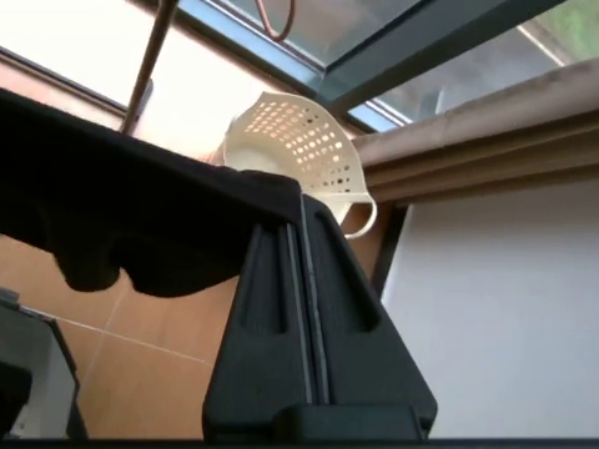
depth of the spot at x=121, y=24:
115 centimetres
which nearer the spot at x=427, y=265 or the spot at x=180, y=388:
the spot at x=180, y=388
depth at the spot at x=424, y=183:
120 centimetres
